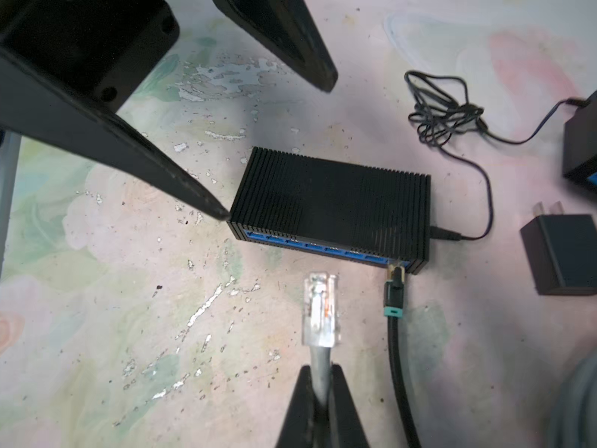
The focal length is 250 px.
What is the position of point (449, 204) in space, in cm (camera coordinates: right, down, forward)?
(12.8, -1.5, 20.4)

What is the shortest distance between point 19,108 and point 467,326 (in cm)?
23.0

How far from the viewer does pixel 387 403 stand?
0.488ft

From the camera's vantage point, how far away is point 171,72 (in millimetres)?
303

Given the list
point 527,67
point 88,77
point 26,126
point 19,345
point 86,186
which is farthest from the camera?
point 527,67

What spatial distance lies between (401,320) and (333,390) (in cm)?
11.2

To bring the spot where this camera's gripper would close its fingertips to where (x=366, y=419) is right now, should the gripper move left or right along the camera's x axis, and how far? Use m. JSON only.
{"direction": "right", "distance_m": 0.035}

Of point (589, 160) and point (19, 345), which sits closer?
point (589, 160)

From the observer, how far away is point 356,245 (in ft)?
0.55

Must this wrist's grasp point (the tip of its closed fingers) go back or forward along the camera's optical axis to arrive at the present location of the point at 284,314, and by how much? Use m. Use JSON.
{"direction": "forward", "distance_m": 0.086}

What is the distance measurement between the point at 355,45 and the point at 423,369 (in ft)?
1.06

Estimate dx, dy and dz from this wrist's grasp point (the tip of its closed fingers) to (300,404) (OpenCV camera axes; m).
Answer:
(-0.006, -0.005, -0.021)

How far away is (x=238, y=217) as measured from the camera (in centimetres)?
18.2

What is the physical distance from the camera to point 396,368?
0.478 ft

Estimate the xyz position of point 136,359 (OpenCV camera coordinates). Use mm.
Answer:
(-108, 85, 174)

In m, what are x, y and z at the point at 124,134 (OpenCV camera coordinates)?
(-0.055, -0.026, 0.086)

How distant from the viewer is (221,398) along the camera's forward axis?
0.523 feet

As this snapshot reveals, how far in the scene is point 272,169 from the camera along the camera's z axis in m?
0.20

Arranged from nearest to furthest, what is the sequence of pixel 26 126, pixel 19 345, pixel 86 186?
pixel 26 126 < pixel 19 345 < pixel 86 186

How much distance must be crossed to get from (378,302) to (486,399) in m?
0.08

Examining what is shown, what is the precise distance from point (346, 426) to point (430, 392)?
12.2 centimetres

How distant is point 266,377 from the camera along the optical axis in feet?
0.53

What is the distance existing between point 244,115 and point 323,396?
250mm

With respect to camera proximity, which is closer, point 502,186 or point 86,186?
point 502,186

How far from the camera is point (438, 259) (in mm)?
185

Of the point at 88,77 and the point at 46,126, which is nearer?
the point at 46,126

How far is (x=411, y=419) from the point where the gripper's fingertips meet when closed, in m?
0.09
